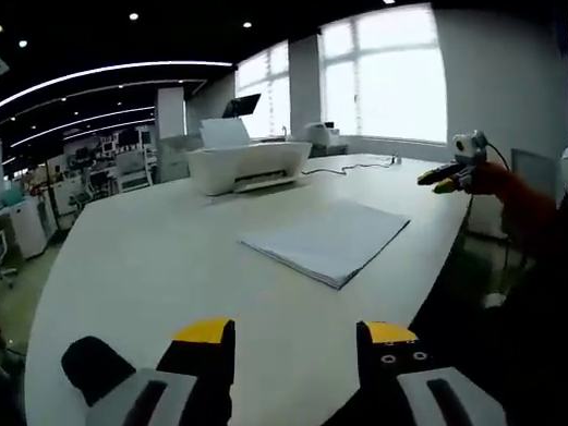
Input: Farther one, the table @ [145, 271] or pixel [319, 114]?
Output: pixel [319, 114]
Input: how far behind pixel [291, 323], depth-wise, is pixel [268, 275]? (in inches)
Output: 3.3
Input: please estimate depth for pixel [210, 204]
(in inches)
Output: 24.9
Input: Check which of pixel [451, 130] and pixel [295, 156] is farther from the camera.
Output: pixel [451, 130]
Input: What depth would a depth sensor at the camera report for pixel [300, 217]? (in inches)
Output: 19.5
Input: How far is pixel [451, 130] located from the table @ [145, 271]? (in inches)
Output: 102.6
